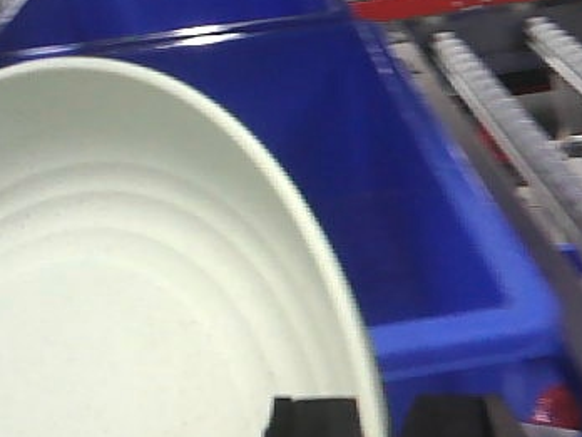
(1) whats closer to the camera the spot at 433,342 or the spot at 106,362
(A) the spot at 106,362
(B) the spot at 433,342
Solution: (A)
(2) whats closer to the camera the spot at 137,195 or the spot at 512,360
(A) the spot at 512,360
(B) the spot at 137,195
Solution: (B)
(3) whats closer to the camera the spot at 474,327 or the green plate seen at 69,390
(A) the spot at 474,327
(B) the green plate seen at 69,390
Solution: (B)
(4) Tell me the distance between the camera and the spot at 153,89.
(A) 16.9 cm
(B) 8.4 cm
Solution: (A)
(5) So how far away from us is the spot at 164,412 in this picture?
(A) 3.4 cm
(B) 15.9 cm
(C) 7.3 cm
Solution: (B)
